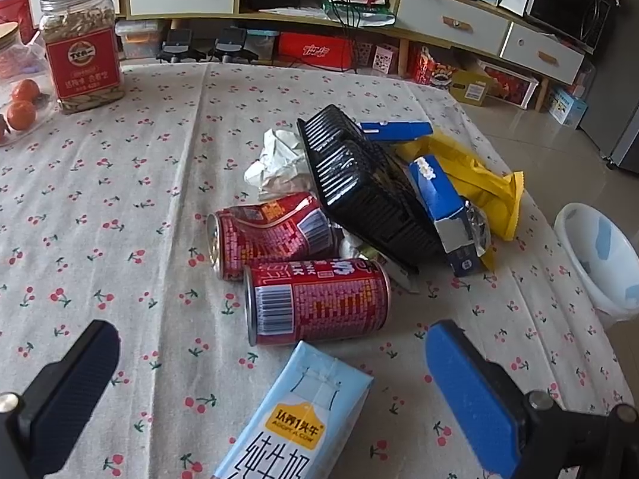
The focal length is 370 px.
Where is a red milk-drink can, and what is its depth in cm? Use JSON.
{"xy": [294, 302], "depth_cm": 20.2}
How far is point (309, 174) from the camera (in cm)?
26.1
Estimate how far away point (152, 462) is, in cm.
16.5
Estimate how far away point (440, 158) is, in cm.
32.0
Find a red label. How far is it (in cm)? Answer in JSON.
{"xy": [83, 63], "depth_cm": 35.6}
